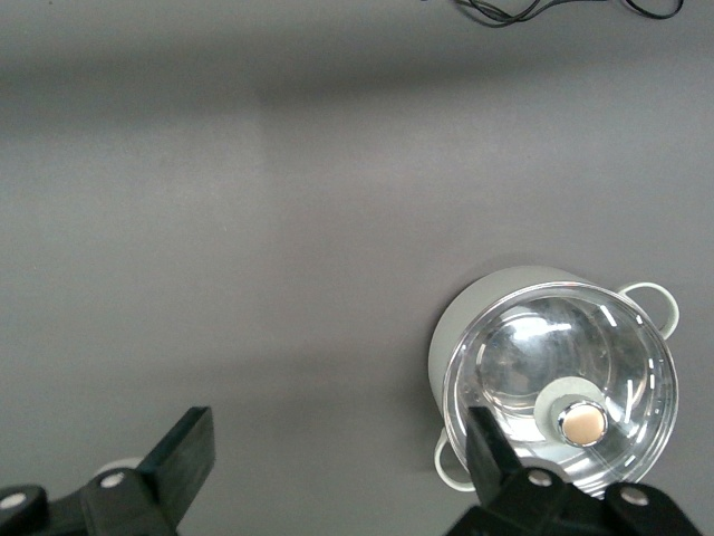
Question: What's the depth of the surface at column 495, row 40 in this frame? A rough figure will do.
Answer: ~54 centimeters

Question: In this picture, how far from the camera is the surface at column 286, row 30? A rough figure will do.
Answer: ~55 centimeters

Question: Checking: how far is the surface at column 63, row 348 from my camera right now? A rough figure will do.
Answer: ~60 centimeters

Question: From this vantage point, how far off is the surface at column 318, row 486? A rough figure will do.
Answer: ~60 centimeters

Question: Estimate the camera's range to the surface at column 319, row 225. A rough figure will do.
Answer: ~57 centimeters

